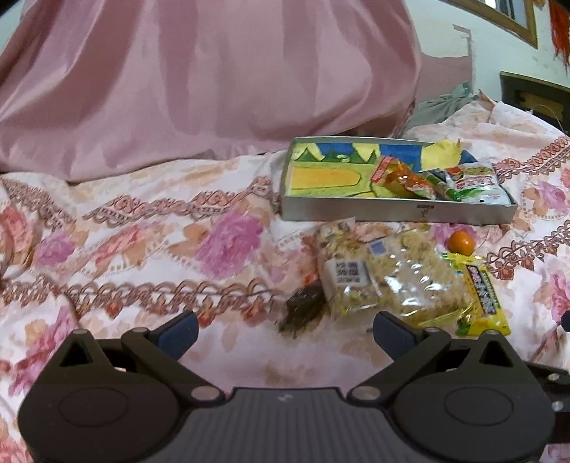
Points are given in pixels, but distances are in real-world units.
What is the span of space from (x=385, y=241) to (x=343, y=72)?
20.14 inches

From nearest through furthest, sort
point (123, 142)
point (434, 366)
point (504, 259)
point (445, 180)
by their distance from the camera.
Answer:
1. point (434, 366)
2. point (504, 259)
3. point (445, 180)
4. point (123, 142)

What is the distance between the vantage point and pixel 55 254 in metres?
0.295

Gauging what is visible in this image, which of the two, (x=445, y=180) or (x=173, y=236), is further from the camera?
(x=445, y=180)

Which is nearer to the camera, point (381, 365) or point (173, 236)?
point (381, 365)

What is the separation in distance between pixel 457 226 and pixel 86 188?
2.083 ft

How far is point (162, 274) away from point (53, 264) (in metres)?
0.196

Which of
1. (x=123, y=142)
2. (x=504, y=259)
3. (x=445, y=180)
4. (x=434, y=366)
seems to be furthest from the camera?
(x=123, y=142)

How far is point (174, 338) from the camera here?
10.5 centimetres

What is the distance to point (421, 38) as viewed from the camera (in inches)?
25.42

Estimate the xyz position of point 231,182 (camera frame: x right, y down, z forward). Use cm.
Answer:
(-8.3, -7.6, 41.6)

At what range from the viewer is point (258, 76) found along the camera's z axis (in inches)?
21.87

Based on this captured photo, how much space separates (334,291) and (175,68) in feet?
1.955

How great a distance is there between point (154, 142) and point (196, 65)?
0.200 metres

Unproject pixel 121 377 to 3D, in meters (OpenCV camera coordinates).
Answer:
(-0.044, 0.038, 0.056)

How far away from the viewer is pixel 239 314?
0.721 ft

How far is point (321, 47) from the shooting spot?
0.543 meters

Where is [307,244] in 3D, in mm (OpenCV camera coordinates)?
(25, 14, 314)

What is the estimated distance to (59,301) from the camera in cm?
21.6

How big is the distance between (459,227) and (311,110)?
45.5 cm

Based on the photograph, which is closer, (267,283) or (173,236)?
(267,283)

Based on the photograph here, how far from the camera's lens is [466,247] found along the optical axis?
263mm

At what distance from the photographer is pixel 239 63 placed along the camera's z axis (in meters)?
0.530
